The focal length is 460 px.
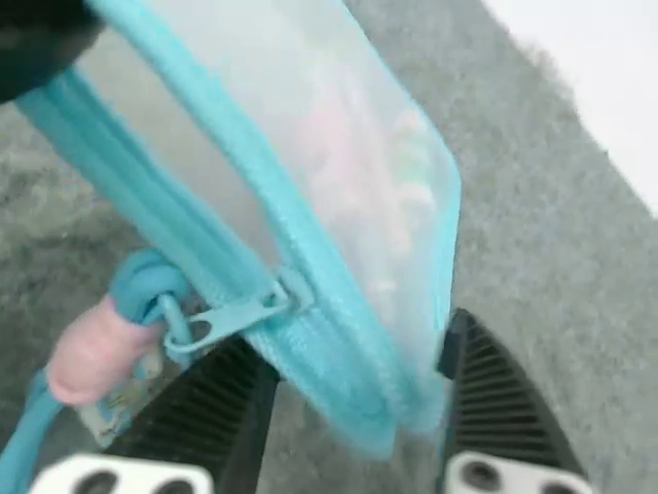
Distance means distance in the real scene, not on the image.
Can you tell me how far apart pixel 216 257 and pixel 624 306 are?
0.299m

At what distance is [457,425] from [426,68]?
281 millimetres

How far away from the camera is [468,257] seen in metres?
0.266

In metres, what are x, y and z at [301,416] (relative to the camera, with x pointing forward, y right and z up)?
(0.190, -0.015, -0.069)

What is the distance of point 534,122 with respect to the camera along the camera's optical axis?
34.7cm

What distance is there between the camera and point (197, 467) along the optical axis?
0.078 metres

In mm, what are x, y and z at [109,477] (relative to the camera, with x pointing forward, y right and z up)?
(72, -35, -35)

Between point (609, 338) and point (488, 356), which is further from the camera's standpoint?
point (609, 338)

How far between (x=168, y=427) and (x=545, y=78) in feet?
1.271

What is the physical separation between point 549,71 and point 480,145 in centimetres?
12.7

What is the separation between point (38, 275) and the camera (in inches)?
6.72

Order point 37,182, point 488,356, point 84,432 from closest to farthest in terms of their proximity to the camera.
point 488,356
point 84,432
point 37,182

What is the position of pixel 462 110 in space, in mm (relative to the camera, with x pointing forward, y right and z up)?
(317, 84, 93)

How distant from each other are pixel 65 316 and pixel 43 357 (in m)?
0.016

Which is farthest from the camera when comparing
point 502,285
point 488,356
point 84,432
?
point 502,285

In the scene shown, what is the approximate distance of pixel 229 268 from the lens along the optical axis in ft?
0.340

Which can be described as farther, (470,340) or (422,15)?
(422,15)

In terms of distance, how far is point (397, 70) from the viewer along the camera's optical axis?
30.3cm

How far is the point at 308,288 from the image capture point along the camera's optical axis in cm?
10.8

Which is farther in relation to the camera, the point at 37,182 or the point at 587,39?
the point at 587,39

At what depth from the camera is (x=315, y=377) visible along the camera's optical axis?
0.374 ft

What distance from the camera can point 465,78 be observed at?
0.333 meters

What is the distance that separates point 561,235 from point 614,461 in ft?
0.450
